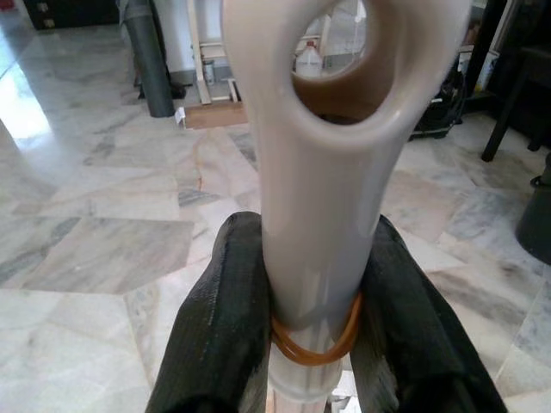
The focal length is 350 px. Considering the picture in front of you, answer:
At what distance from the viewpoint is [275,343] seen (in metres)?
0.075

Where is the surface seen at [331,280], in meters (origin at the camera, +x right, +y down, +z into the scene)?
(0.009, 0.014, 0.063)

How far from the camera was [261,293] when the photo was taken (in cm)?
6.5

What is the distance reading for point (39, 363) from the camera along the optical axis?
0.825 metres

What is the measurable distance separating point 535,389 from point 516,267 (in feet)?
1.214

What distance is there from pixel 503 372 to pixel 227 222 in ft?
3.240

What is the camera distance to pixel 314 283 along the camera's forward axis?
63 millimetres

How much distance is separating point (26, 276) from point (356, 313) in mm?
1209

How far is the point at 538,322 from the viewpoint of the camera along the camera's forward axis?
3.001 ft

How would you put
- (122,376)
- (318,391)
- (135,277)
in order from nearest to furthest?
1. (318,391)
2. (122,376)
3. (135,277)

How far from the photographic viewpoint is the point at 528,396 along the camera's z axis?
2.572 feet

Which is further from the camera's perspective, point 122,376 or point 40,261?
point 40,261

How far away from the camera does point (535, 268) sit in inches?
41.25

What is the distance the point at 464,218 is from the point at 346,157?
1.307m

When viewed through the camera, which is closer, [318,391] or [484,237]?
[318,391]

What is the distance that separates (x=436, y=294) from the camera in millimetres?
65

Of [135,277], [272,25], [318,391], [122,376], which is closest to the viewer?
[272,25]

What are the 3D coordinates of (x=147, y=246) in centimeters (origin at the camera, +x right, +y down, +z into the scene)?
(-40.9, 13.1, 109.3)

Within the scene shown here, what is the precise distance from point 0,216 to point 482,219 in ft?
5.437

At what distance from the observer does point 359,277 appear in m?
0.067

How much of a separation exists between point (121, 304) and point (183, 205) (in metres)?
0.413

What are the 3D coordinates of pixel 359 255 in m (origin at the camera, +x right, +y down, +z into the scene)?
(0.014, 0.009, 0.062)
